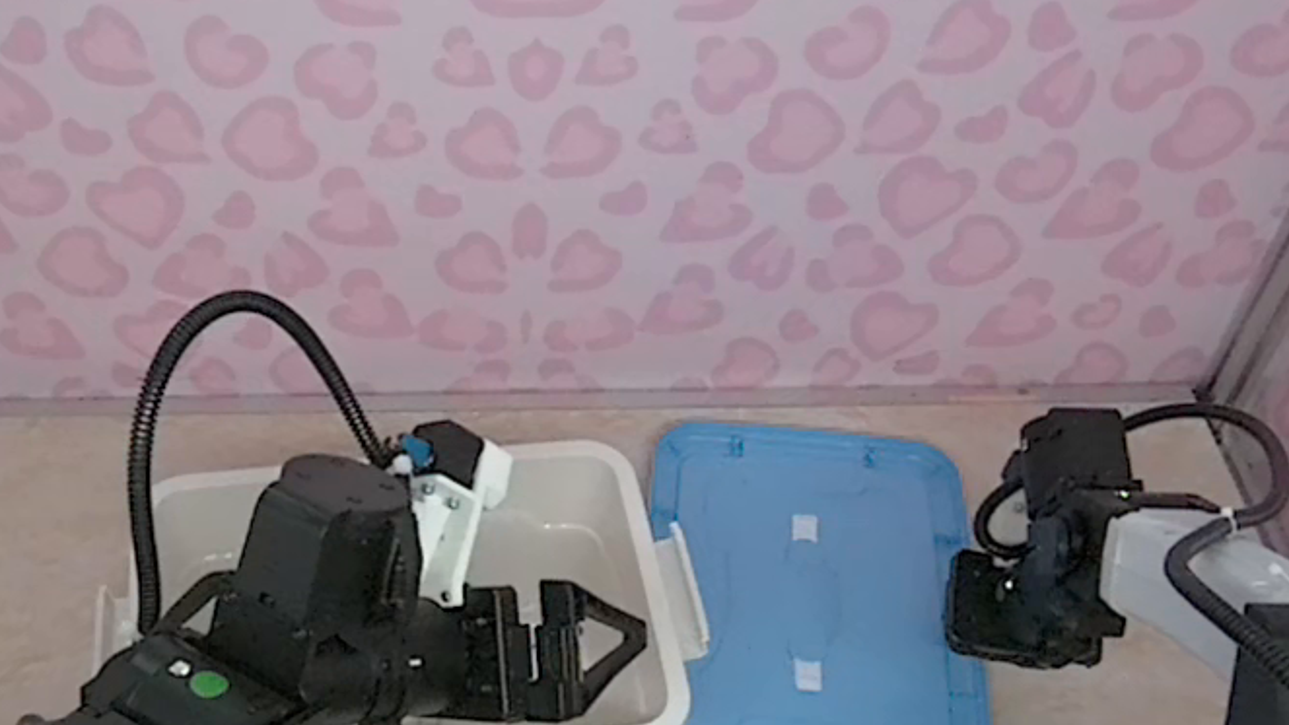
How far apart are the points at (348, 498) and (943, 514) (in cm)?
68.6
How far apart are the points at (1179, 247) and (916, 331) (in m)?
0.21
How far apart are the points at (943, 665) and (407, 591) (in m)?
0.50
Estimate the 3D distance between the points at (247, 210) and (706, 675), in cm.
49.4
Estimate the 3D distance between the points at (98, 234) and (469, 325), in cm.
30.6
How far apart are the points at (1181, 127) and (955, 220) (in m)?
0.17
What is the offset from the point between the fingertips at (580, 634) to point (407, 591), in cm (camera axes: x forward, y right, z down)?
-4.3, -9.2, -2.5
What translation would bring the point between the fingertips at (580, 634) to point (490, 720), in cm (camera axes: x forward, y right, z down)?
-9.4, -5.0, 3.3
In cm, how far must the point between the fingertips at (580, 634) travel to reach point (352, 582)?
19.6
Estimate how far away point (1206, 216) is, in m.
1.13
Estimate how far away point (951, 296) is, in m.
1.19
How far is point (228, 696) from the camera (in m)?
0.59
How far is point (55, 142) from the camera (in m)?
1.07
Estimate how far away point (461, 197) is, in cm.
111.6
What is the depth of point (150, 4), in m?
1.00
